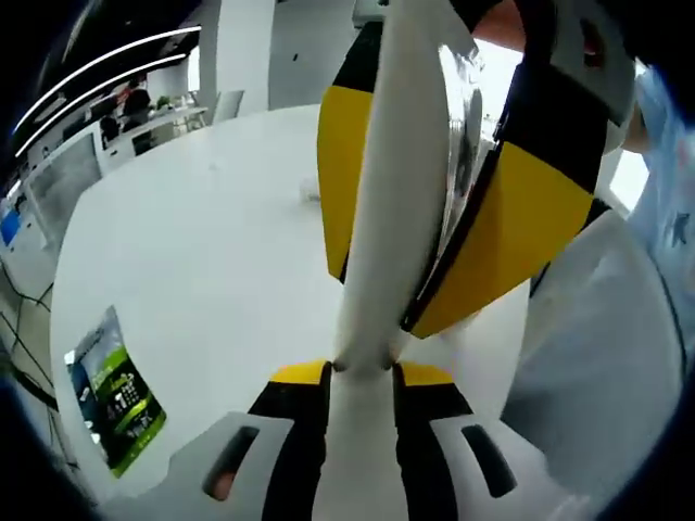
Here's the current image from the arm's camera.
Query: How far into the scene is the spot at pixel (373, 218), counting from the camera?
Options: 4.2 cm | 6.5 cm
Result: 4.2 cm
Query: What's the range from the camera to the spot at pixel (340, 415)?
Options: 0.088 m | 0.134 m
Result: 0.134 m
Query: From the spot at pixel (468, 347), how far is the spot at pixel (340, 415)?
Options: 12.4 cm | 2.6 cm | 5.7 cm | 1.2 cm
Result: 12.4 cm
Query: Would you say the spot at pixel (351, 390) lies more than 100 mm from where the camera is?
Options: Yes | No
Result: Yes
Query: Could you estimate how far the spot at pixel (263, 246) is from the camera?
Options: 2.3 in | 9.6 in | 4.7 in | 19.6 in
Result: 9.6 in
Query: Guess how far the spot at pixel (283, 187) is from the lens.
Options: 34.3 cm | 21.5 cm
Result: 34.3 cm
